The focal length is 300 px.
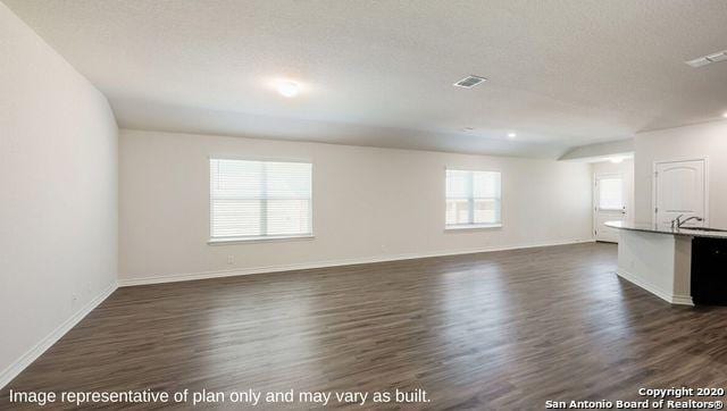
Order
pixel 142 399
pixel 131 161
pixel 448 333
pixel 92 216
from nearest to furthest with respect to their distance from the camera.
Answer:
pixel 142 399 → pixel 448 333 → pixel 92 216 → pixel 131 161

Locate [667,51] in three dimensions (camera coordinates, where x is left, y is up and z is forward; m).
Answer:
(-2.65, 1.34, 2.61)

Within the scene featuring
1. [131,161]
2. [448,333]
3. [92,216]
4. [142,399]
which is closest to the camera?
[142,399]

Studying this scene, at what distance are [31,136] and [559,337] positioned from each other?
4.88 metres

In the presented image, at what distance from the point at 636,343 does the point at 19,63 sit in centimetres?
560

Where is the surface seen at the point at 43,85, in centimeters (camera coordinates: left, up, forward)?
(273, 102, 256)

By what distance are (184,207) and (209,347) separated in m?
3.14

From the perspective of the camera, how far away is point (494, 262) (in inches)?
246

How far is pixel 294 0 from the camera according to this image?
1.96 meters

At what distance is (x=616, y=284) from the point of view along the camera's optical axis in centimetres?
464

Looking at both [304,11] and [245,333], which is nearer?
[304,11]

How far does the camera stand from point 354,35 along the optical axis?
2.37 metres

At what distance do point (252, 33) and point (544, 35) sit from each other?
7.52 ft

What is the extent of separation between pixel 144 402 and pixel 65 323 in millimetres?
1827

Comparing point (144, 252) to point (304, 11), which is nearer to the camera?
point (304, 11)

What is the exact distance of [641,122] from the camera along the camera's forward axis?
5.08 m

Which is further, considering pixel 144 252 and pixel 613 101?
pixel 144 252

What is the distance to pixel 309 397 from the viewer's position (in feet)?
6.54

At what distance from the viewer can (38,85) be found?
2488mm

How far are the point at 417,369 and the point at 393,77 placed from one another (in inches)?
110

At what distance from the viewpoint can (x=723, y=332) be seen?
9.72ft

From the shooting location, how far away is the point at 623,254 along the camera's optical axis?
16.8 ft

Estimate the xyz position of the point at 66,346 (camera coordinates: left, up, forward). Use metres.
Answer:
(2.66, -1.27, 2.68)
